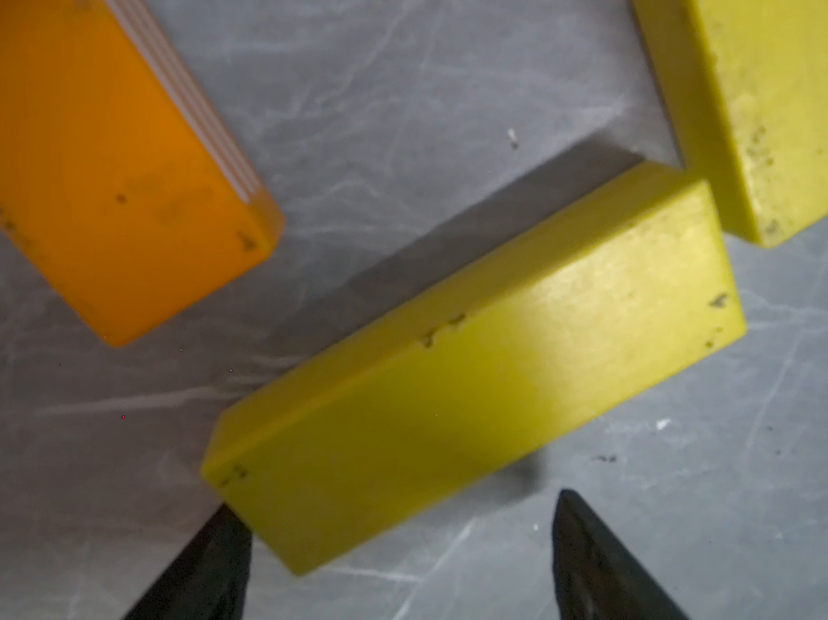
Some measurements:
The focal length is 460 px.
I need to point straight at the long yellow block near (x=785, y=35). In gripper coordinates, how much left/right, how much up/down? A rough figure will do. It's 2 in to the right and 3 in up in the gripper's frame.
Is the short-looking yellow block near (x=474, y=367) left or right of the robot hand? Easy: right.
